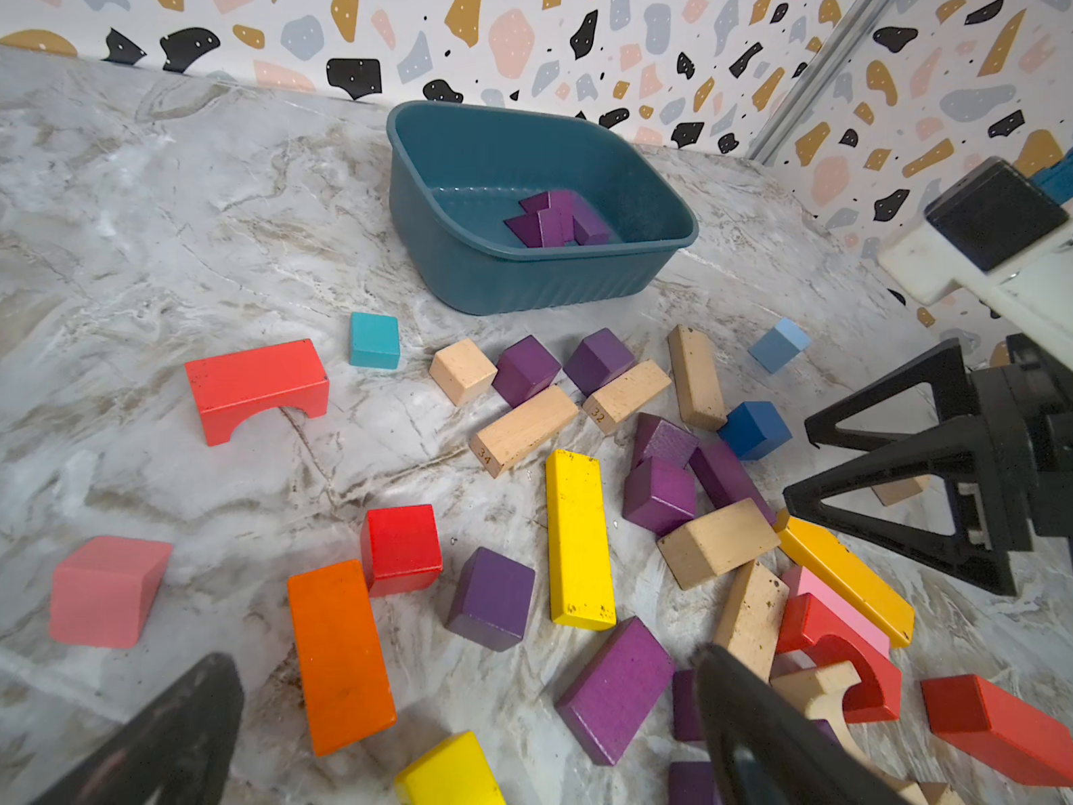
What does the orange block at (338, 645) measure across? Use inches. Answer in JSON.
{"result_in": 1.1}

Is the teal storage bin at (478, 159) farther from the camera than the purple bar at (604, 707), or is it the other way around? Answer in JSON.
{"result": "teal storage bin"}

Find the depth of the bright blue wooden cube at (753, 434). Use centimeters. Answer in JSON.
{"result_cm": 31.2}

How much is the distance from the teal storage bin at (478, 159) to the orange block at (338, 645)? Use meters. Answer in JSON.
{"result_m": 0.365}

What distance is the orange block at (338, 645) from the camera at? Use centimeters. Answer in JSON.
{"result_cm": 17.0}

